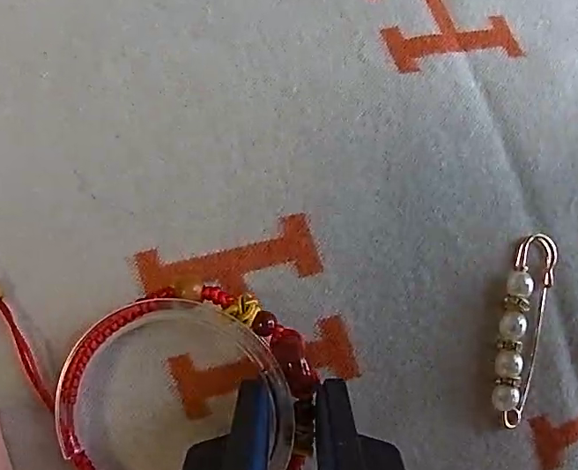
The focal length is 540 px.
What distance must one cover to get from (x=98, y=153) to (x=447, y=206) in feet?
0.319

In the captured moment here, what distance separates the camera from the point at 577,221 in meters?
0.147

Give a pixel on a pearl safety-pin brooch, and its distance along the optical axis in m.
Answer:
[519,339], 0.135 m

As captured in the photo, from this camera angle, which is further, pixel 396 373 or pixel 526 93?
pixel 526 93

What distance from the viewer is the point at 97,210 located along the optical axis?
139mm

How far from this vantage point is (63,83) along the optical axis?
0.147 meters

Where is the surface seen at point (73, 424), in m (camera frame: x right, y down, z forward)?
(-0.055, 0.048, 0.124)

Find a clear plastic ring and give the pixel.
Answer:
(162, 405)

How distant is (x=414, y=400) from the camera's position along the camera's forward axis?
0.134 metres

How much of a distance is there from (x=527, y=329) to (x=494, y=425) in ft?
0.091

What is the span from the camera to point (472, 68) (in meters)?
0.155

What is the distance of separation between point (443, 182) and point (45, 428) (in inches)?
5.00

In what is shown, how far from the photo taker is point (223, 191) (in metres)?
0.142

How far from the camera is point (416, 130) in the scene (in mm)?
149

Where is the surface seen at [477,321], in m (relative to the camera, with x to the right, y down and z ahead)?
(0.051, 0.023, 0.139)

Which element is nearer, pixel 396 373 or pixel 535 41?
pixel 396 373

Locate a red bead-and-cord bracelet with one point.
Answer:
[277,343]

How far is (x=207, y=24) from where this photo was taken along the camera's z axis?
0.153m

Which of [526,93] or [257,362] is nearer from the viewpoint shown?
[257,362]

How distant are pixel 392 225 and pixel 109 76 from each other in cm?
9.1

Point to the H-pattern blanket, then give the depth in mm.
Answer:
[197,123], 146 mm
